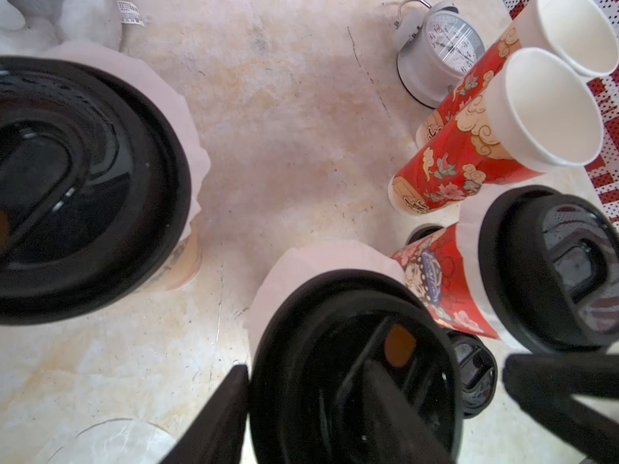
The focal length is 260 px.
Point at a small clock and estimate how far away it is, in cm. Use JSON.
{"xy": [438, 42], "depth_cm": 35.1}
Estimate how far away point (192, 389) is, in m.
0.235
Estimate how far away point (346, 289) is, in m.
0.106
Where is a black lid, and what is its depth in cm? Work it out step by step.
Position in the image: (58, 169)
Edge pixels: (59, 61), (59, 318)
Apparent size = 318 - 61 = 257 px
Actual size ~ 7.9 cm
Distance from the camera = focal length * actual size / apparent size = 260 * 7.9 / 257 = 8.0 cm
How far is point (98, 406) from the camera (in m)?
0.217
